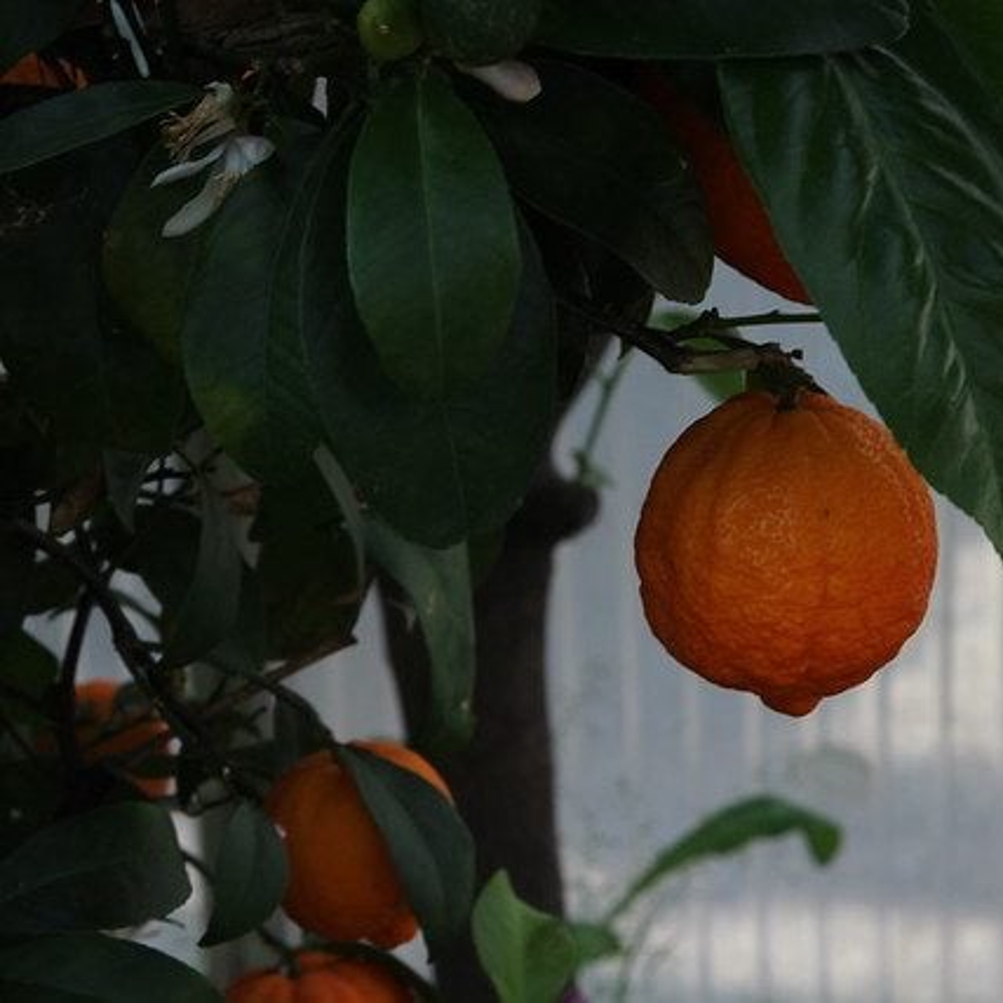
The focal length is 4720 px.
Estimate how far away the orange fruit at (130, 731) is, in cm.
140.1
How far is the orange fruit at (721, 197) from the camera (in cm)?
97.7
